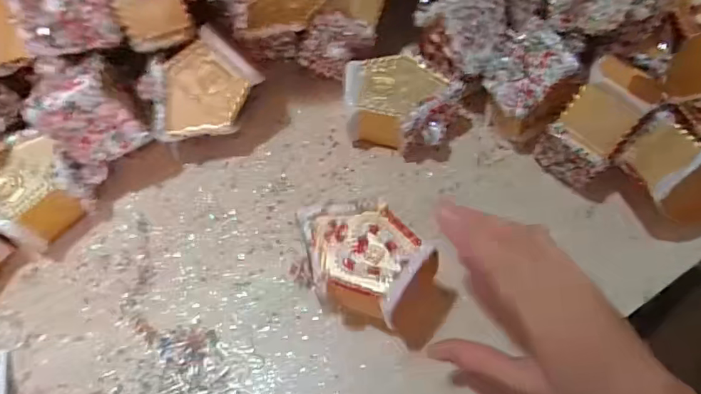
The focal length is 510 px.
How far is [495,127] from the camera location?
403mm

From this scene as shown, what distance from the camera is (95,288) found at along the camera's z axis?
1.163ft

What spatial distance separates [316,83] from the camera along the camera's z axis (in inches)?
16.74

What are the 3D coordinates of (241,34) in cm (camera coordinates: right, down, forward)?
(-7.5, -11.3, 38.0)

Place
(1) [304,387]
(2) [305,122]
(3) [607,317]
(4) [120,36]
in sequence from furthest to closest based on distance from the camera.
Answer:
(2) [305,122] → (4) [120,36] → (1) [304,387] → (3) [607,317]

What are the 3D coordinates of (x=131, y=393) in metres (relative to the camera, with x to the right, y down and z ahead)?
(-0.137, 0.124, 0.325)

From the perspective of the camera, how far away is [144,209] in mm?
382

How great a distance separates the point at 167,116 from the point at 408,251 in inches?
7.79

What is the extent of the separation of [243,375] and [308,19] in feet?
0.82

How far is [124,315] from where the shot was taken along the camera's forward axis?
0.35m

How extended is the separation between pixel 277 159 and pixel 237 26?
0.10m

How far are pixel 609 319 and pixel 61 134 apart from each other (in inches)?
13.43

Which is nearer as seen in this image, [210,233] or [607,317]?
[607,317]

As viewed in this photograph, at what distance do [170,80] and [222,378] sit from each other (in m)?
0.20

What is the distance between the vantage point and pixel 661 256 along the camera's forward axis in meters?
0.34

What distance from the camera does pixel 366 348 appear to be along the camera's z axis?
330mm

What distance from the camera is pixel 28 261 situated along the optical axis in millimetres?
366

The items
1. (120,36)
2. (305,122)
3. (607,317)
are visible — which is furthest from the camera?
(305,122)

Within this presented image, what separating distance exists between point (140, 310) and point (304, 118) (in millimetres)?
184

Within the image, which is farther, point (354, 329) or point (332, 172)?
point (332, 172)

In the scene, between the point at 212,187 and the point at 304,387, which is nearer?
the point at 304,387

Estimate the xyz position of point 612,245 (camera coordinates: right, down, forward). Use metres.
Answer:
(0.188, 0.034, 0.352)

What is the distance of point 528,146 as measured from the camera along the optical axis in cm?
38.8
